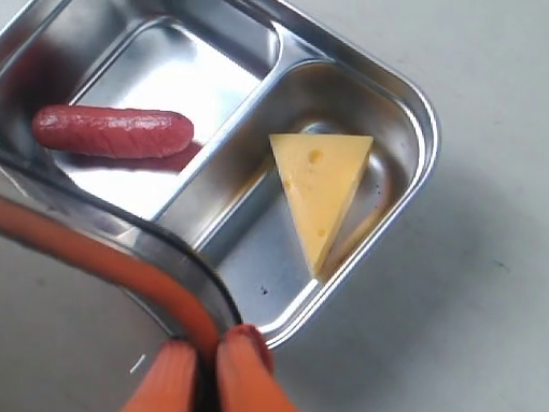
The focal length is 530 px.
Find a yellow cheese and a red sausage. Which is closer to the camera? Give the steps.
Yellow cheese: pixel (320, 185), depth ~ 25.8 cm
Red sausage: pixel (113, 130), depth ~ 29.8 cm
Compare the depths: 25.8 < 29.8
Closer to the camera: yellow cheese
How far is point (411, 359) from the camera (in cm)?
26.0
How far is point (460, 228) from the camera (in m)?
0.272
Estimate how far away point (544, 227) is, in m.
0.264
